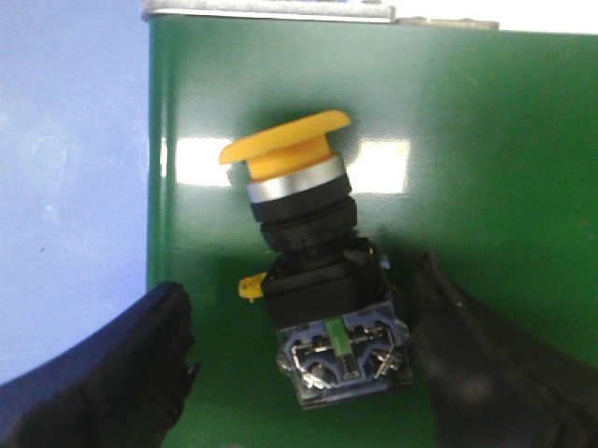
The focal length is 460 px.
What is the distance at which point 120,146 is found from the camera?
215mm

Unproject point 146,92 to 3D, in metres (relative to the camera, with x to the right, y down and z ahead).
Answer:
(-0.071, -0.051, 0.212)

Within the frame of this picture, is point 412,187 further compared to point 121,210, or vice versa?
point 121,210

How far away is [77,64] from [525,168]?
0.193 meters

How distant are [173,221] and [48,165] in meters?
0.104

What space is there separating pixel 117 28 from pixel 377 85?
133mm

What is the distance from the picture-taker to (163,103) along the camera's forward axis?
14.6 centimetres

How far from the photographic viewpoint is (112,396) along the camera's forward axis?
79 millimetres

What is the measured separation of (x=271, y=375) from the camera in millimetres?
155

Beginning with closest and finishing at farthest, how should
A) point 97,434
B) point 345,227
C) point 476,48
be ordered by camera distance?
1. point 97,434
2. point 345,227
3. point 476,48

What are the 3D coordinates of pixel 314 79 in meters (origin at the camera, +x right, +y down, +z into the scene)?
(0.005, -0.039, 0.144)

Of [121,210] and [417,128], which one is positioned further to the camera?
[121,210]

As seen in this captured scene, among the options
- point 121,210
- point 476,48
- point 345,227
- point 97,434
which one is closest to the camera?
point 97,434

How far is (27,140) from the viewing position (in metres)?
0.217

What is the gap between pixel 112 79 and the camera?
212 millimetres

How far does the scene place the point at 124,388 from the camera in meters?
0.084

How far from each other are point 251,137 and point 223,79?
3.4cm

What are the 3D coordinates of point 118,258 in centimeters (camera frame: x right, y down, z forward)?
(-8.6, 2.6, 21.8)

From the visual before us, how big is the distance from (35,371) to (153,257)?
8.1 centimetres

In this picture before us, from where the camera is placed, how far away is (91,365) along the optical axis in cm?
7.7

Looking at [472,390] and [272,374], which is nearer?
[472,390]

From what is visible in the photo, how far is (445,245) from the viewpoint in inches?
5.84

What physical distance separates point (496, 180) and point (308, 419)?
0.100 meters
